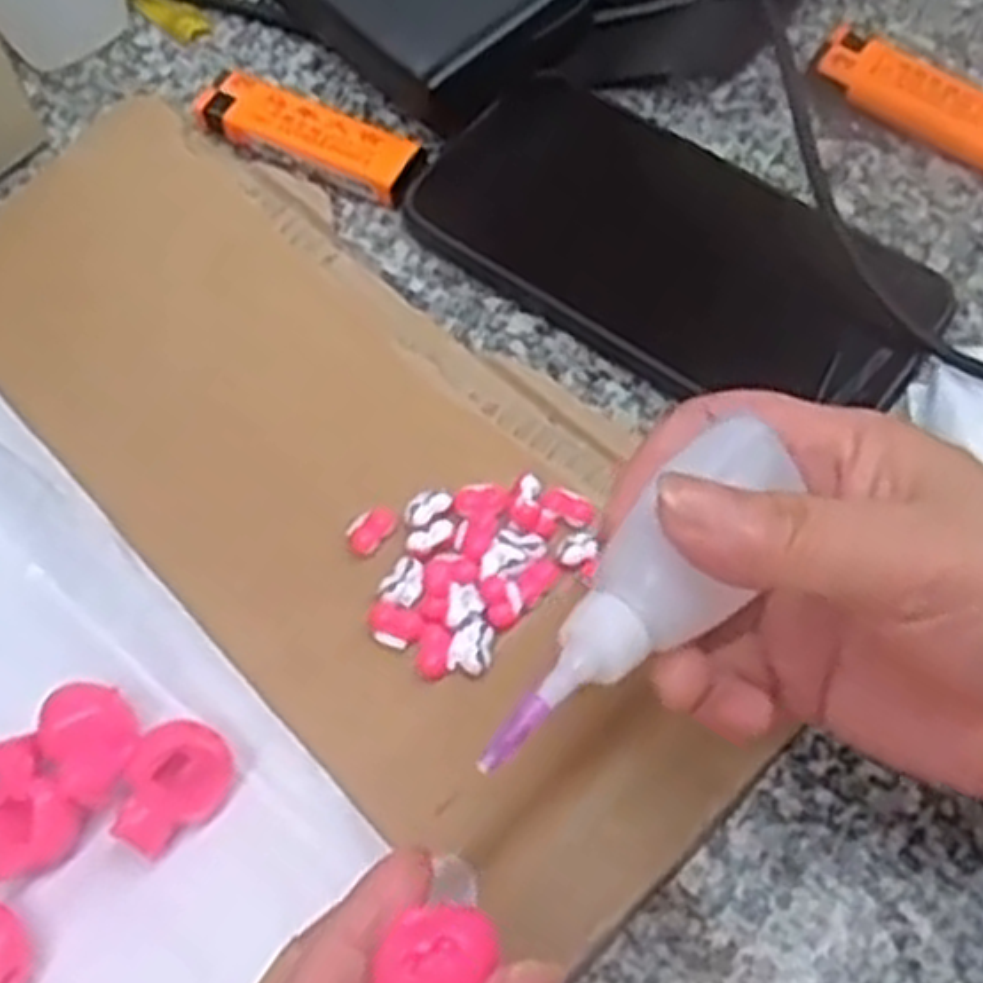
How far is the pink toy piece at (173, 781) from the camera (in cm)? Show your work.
Opposite edges: (211, 728), (133, 849)
Actual span: about 3.5 cm
Apparent span = sqrt((211 - 133)^2 + (849 - 728)^2) = 144 px
Focal length: about 1350 px
Distance = focal length * actual span / apparent span = 1350 * 3.5 / 144 = 32.8 cm
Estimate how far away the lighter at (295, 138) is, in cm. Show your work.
Opposite edges: (202, 91), (410, 177)
Actual span: about 7.6 cm
Apparent span = sqrt((410 - 202)^2 + (177 - 91)^2) = 225 px
Distance = focal length * actual span / apparent span = 1350 * 7.6 / 225 = 45.6 cm
